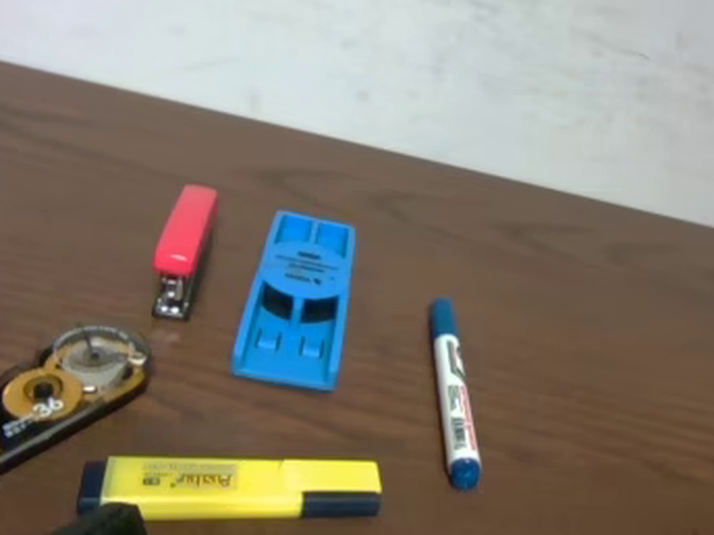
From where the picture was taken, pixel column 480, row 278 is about 0.473 metres away.
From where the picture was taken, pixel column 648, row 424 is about 0.375 metres away.
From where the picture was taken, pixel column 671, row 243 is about 0.595 metres away.
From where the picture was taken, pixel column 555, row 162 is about 0.618 metres away.
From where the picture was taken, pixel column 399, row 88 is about 0.589 metres away.
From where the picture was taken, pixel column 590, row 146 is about 0.606 metres away.
